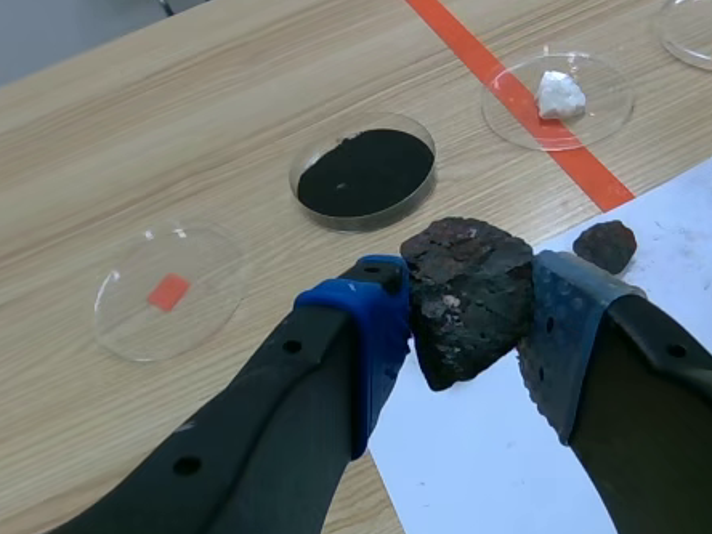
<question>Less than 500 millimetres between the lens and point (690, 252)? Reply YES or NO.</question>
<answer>YES</answer>
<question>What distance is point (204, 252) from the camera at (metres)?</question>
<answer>~0.379 metres</answer>
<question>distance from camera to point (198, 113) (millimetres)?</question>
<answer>~468 millimetres</answer>
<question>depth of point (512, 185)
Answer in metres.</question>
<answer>~0.352 metres</answer>
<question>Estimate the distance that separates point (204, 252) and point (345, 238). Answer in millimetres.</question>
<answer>~86 millimetres</answer>
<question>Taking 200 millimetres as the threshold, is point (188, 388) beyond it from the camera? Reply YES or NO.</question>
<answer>YES</answer>
